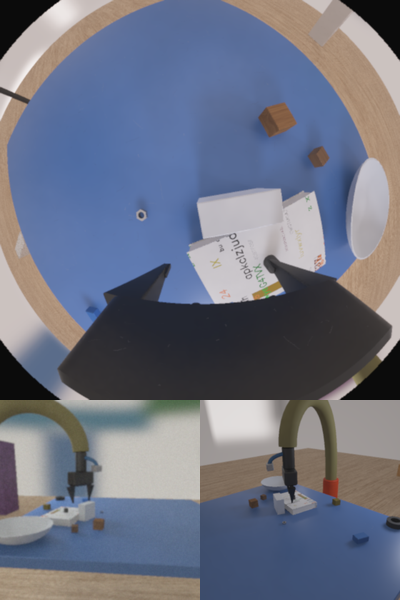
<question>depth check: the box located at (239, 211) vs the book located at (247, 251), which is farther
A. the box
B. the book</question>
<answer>B</answer>
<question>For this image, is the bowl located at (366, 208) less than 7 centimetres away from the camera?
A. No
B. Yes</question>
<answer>A</answer>
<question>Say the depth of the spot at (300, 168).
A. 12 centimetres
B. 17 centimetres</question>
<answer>B</answer>
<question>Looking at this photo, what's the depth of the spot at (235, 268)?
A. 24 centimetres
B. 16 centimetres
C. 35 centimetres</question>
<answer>B</answer>
